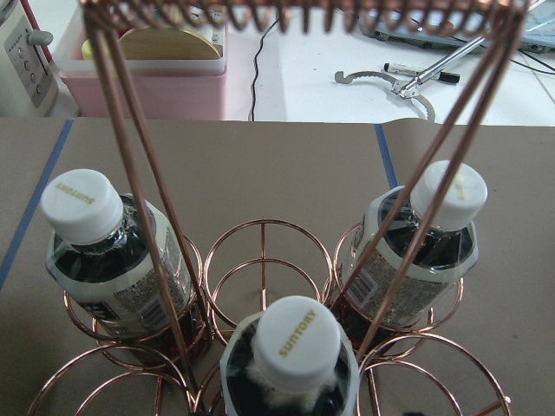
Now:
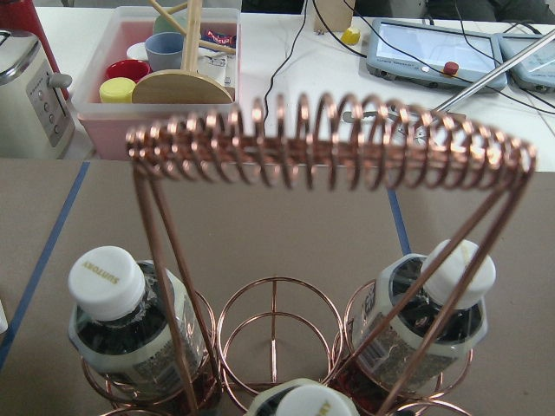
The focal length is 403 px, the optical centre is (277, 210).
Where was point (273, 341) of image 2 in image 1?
[264, 289]
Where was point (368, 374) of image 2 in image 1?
[358, 310]
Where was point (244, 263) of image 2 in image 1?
[233, 217]
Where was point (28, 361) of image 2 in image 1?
[14, 314]
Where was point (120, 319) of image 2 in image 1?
[97, 244]
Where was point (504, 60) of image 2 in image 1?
hidden
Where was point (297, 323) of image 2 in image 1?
[287, 274]
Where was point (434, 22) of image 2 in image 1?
out of view
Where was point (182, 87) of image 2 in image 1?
[167, 41]
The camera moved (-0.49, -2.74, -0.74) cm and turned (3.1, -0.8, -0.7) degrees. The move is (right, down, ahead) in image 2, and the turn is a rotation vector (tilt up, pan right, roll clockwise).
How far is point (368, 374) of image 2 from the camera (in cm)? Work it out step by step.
Match in image 1: (358, 310)
Lens distortion: small
Without the rotation = (358, 310) rotated by (-3.1, 0.8, 0.7) degrees = (364, 335)
Parallax in y = 335 - 374 = -39 px
Pixels from centre = 335 - 210 = 125 px
Depth = (focal length * move down - pixels from centre * move ahead) / parallax = (403 * (-2.74) - 125 * (-0.74)) / (-39) = (-1104.22 - (-92.5)) / (-39) = -1011.72 / (-39) = 25.9 cm
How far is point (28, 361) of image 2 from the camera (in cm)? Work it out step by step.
Match in image 1: (14, 314)
Lens distortion: small
Without the rotation = (14, 314) rotated by (-3.1, 0.8, 0.7) degrees = (17, 333)
Parallax in y = 333 - 361 = -28 px
Pixels from centre = 333 - 210 = 123 px
Depth = (focal length * move down - pixels from centre * move ahead) / parallax = (403 * (-2.74) - 123 * (-0.74)) / (-28) = (-1104.22 - (-91.02)) / (-28) = -1013.2 / (-28) = 36.2 cm
